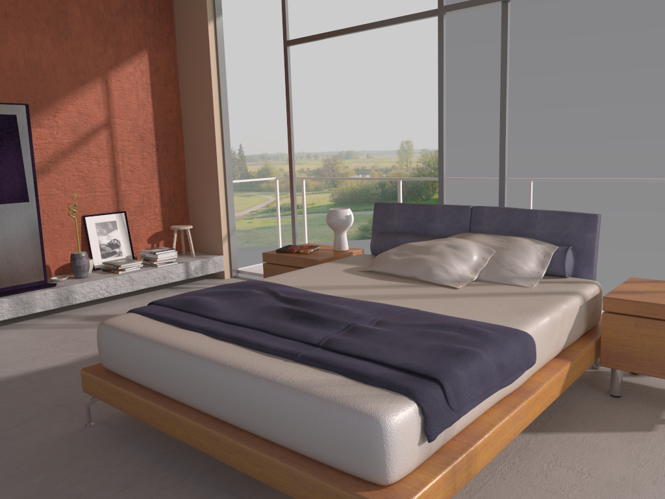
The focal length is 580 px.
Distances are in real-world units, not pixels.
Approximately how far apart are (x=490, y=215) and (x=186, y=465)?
2.49 metres

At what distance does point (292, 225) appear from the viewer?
229 inches

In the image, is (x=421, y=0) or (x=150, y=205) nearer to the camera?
(x=150, y=205)

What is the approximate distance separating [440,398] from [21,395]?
2.69 m

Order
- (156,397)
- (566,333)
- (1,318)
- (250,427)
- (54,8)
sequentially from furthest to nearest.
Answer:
(54,8), (1,318), (566,333), (156,397), (250,427)

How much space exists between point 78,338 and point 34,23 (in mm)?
2945

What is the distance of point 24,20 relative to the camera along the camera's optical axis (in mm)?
5181

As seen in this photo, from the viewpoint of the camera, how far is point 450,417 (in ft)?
6.43

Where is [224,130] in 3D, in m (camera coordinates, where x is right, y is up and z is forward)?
(-1.17, 1.28, 6.23)

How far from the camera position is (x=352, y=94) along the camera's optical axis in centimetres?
2313

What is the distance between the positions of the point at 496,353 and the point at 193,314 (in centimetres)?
150

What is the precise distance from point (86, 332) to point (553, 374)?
11.7 ft

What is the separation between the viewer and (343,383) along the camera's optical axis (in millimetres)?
2016

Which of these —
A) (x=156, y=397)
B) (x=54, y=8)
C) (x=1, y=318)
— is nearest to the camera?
(x=156, y=397)

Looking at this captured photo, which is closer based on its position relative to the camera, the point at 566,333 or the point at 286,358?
the point at 286,358

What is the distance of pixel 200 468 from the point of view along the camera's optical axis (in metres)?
2.55

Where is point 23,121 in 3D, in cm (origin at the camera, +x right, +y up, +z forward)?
(-262, 109, 488)

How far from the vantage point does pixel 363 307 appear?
9.48ft

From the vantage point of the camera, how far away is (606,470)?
2.43 metres

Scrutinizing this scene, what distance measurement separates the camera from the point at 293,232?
5.82 m

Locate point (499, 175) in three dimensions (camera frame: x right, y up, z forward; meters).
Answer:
(1.25, 0.56, 4.31)

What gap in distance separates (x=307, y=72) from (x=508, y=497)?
21986 mm
